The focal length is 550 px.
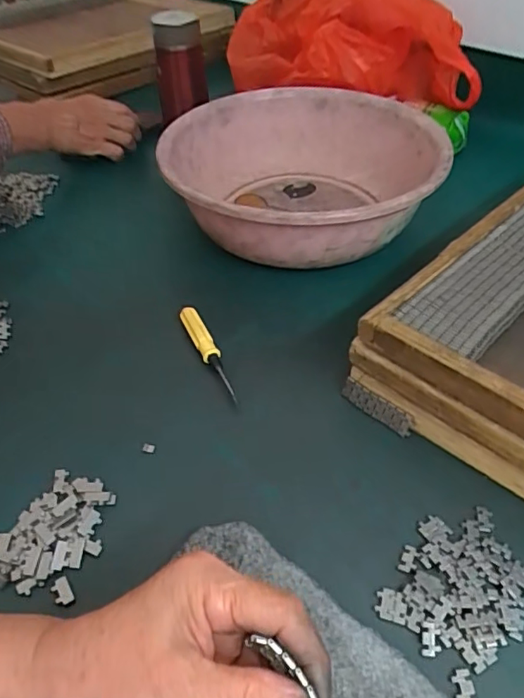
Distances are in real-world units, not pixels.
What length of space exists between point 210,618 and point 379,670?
4.59 inches

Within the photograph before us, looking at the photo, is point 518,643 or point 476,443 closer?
point 518,643

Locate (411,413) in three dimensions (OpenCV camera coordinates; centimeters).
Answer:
(11.1, 4.8, 40.4)

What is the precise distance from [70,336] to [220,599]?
0.364 meters

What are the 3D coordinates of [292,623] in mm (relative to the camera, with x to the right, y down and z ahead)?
(13, 116, 230)

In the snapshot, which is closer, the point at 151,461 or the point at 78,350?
the point at 151,461

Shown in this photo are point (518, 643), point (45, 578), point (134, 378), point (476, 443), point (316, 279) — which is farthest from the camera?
point (316, 279)

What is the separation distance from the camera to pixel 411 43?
752mm

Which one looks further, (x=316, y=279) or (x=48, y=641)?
(x=316, y=279)

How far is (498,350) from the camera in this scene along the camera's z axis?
1.280 feet

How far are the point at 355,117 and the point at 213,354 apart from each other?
39.5cm

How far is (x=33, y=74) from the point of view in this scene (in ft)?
2.850

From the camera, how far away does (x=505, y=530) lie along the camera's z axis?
13.93 inches

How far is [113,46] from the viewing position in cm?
97.9

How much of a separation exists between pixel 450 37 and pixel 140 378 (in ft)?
1.879

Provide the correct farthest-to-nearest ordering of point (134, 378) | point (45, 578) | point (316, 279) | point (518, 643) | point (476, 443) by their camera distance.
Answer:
point (316, 279) > point (134, 378) > point (476, 443) > point (45, 578) > point (518, 643)

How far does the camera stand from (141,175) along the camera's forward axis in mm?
762

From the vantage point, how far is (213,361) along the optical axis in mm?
465

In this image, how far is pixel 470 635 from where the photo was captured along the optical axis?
1.004ft

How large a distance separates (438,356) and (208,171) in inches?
17.15

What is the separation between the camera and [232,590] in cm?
23.6

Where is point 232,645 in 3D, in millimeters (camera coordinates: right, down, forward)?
(-13, 137, 251)

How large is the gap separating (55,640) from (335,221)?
1.240 ft
